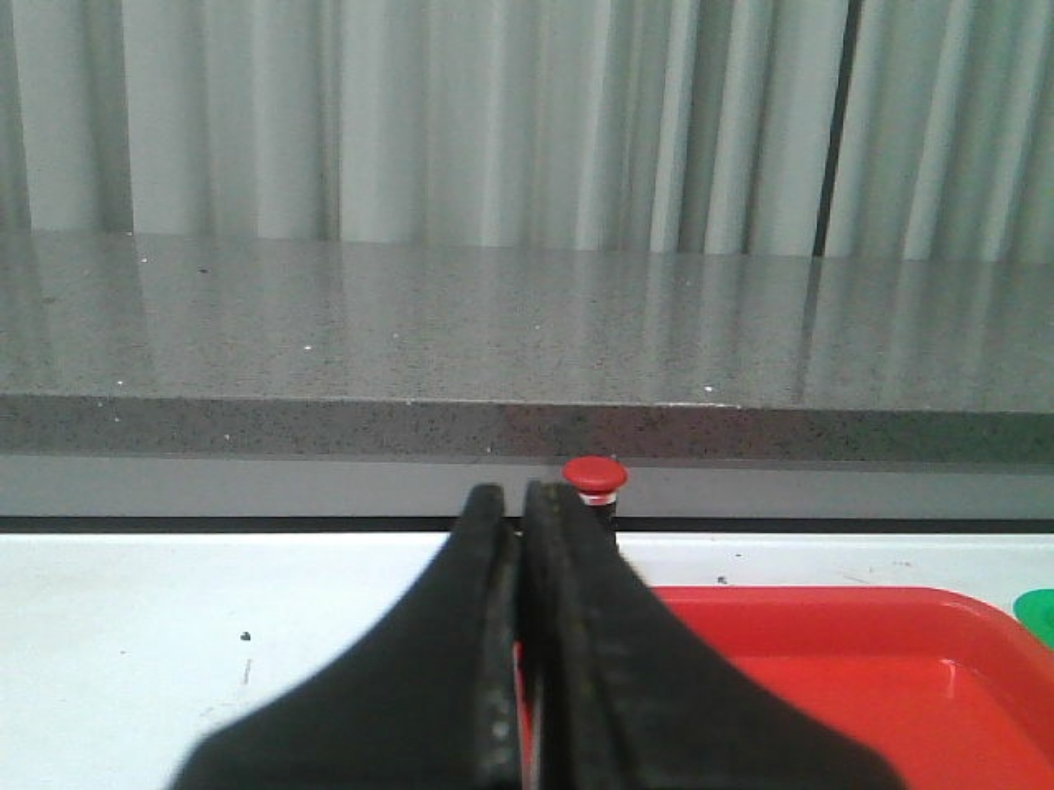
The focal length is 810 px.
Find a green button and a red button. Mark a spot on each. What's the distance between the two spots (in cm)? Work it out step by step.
Green button: at (1026, 608), depth ≈ 43.6 cm
Red button: at (590, 473), depth ≈ 47.6 cm
Difference across the image ≈ 24.0 cm
Depth difference = 47.6 − 43.6 = 4.0 cm
Straight-line distance = √(difference across the image² + depth difference²) = √(24.0² + 4.0²) = 24.3 cm
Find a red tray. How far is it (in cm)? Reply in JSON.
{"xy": [928, 675], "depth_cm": 42.2}
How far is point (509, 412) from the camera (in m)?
0.530
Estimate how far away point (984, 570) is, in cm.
53.7
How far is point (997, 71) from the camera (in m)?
1.000
